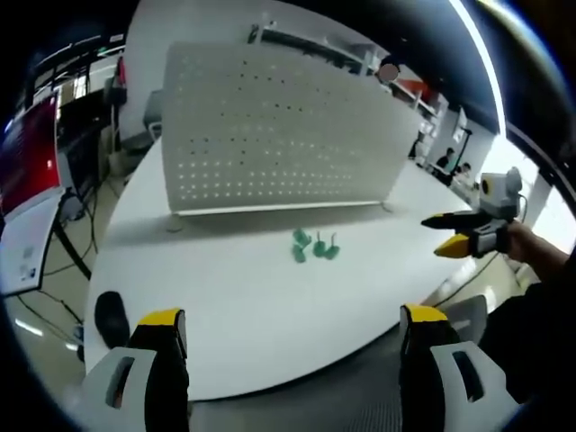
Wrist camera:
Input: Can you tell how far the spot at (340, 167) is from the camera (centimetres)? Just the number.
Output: 48.5
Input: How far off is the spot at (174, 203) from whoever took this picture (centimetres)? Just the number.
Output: 37.0
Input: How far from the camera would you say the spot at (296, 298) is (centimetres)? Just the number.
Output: 31.3
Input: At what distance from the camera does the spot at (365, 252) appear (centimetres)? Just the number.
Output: 44.4
